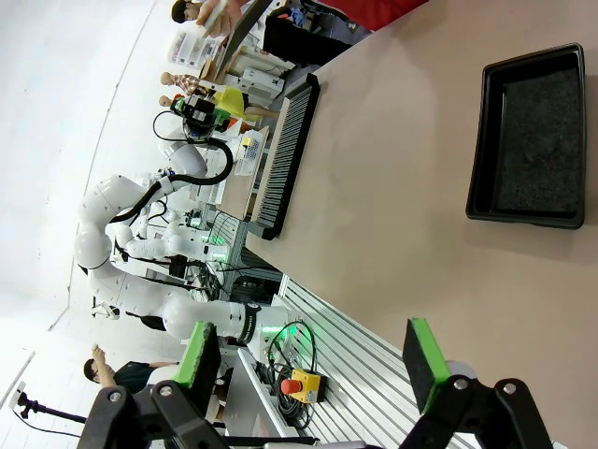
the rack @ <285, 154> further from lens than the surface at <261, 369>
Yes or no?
No.

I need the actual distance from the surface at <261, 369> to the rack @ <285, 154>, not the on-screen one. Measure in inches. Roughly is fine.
About 29 inches.

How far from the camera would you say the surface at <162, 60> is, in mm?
About 4439 millimetres.

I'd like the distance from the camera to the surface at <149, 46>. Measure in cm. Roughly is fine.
About 430 centimetres.

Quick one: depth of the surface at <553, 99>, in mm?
About 257 millimetres.

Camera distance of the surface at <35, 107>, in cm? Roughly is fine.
About 375 centimetres.

